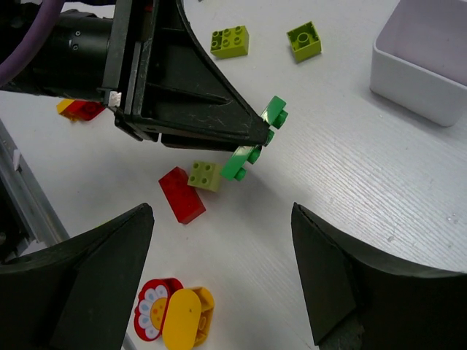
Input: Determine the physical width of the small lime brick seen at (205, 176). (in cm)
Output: About 4cm across.
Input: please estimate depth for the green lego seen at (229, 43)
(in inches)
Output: Depth: 15in.
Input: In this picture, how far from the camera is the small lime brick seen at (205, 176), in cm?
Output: Close to 33cm.
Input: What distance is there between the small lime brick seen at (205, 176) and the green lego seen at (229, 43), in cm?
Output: Just about 18cm.
